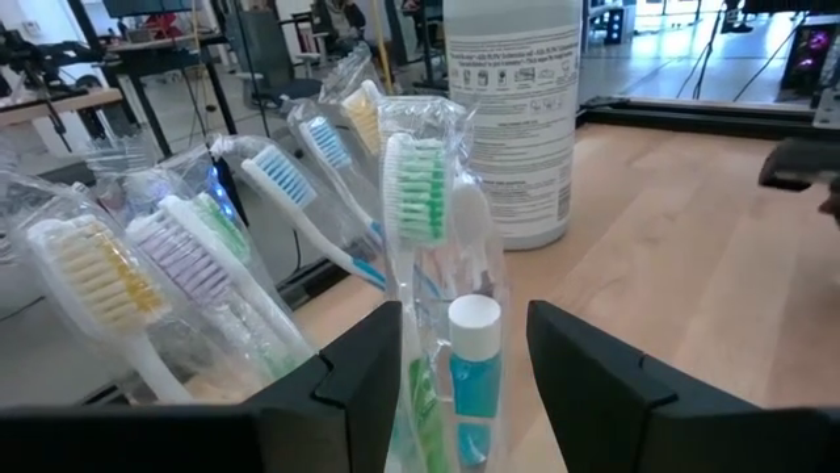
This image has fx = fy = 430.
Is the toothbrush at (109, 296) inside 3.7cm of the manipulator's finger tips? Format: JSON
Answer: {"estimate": false}
